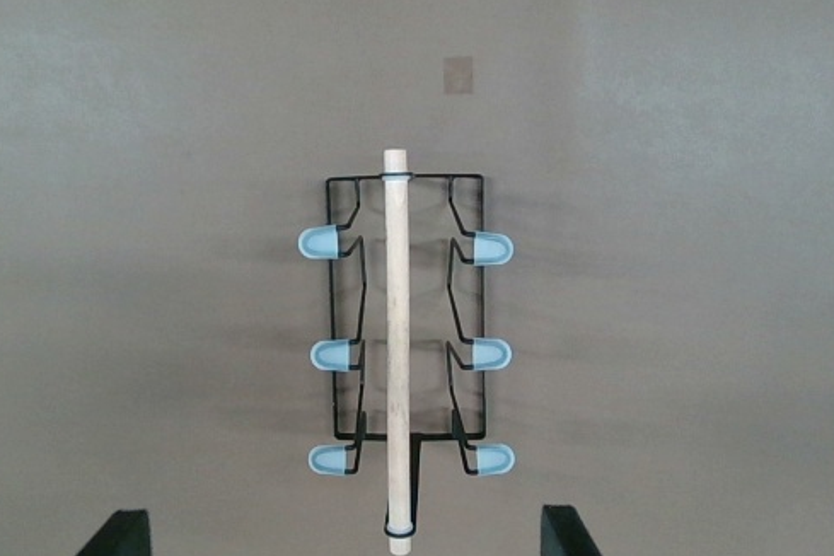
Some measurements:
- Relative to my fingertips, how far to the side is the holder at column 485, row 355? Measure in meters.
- Right: 0.070 meters.
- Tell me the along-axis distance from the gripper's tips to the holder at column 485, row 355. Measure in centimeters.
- ~25.9 centimeters.
